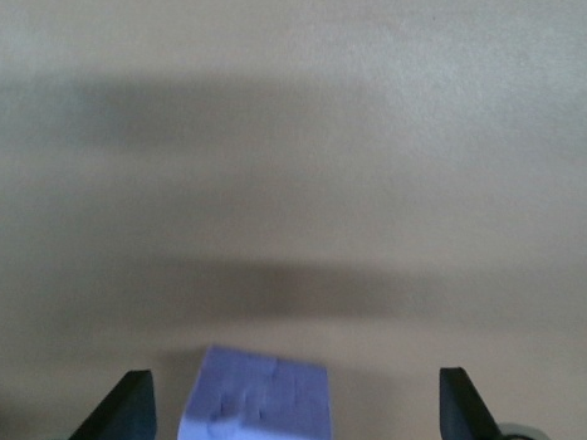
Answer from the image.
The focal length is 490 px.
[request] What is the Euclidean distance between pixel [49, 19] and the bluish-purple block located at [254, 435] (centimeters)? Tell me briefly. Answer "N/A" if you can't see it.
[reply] Just about 19.8 cm.
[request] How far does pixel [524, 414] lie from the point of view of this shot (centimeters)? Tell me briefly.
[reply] It's about 25.5 cm away.
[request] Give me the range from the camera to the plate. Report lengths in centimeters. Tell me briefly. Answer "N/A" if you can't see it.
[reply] N/A
